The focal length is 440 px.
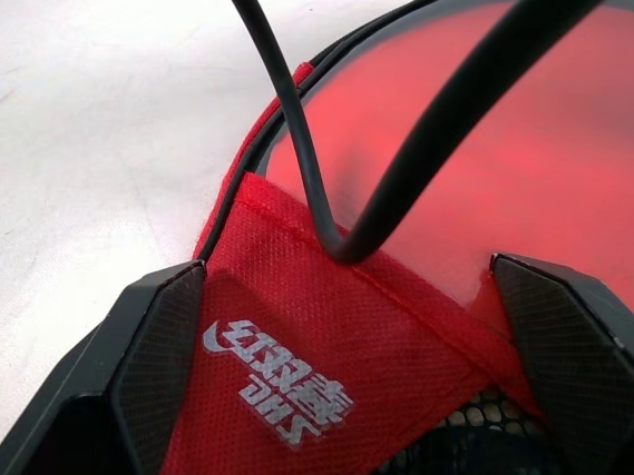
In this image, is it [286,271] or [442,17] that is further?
[442,17]

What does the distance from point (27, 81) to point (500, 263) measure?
0.21m

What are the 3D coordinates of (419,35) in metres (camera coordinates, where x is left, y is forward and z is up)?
(-0.033, 0.142, 0.066)

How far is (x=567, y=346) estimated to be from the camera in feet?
0.24

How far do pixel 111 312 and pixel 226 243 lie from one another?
41 millimetres

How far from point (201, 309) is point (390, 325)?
4.2 centimetres

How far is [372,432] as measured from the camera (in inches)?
3.29

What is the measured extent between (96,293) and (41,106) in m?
0.10

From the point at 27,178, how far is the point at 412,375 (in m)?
0.16

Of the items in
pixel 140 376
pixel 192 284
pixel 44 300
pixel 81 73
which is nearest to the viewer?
pixel 140 376

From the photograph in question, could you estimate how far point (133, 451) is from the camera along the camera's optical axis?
2.49 inches

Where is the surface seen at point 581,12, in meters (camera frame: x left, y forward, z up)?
(-0.032, 0.054, 0.027)

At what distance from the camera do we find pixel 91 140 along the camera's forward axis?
6.72 inches

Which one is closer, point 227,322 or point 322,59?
point 227,322

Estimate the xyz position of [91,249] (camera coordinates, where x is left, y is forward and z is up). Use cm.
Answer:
(7.4, 14.0, -0.4)

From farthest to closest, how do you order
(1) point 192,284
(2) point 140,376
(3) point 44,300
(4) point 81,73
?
(4) point 81,73, (3) point 44,300, (1) point 192,284, (2) point 140,376

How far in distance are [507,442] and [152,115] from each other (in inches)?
6.40

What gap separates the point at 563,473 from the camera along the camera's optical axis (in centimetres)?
7.9

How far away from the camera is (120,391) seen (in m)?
0.06

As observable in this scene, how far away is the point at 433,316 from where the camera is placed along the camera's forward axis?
3.71 inches

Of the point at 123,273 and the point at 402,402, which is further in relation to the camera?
the point at 123,273

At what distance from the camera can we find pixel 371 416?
8.5 cm

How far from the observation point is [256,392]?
87mm
